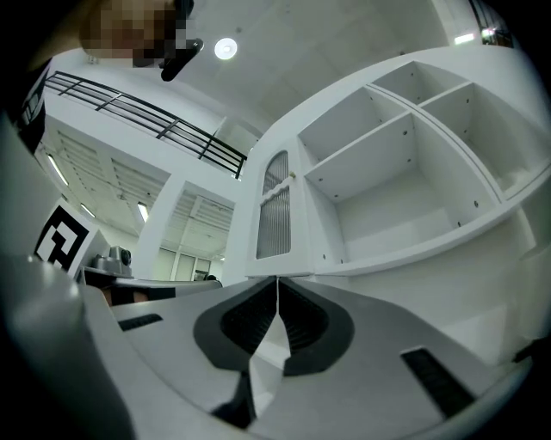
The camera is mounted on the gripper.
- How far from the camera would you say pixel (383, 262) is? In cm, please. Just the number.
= 18.4
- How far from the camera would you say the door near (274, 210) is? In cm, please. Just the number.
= 49.0
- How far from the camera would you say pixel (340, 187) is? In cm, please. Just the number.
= 47.3
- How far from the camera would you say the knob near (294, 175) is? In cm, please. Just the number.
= 44.5
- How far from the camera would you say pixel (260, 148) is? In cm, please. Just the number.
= 217.2
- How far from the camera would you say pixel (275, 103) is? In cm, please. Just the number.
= 337.1
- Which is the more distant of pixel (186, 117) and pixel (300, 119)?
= pixel (186, 117)
